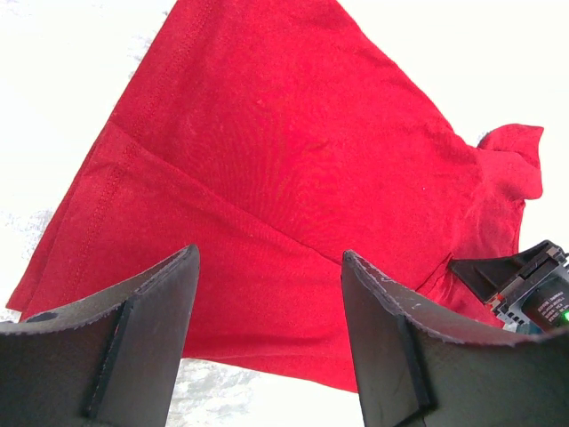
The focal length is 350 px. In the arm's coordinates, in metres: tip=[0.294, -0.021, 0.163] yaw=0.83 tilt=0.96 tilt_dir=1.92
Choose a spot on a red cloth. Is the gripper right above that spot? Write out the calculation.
Red cloth: at (265, 140)
Spot straight below the gripper: (174, 226)
Gap right in the image ≈ 0.080 m
Gap up in the image ≈ 0.073 m
Image right, in the arm's axes = (cos(yaw), sin(yaw)) = (cos(0.83), sin(0.83)) = (0.675, 0.738)
Image up, in the arm's axes = (-sin(yaw), cos(yaw)) = (-0.738, 0.675)
Move = gap right * image right + gap up * image up = 0.080 * (0.675, 0.738) + 0.073 * (-0.738, 0.675) = (0.000, 0.108) m
Target = tip + move = (0.294, -0.021) + (0.000, 0.108) = (0.294, 0.087) m
Length of the move = sqrt(0.000^2 + 0.108^2) = 0.108 m
Lined up (within 0.02 m)? 0.108 >= 0.02, so no
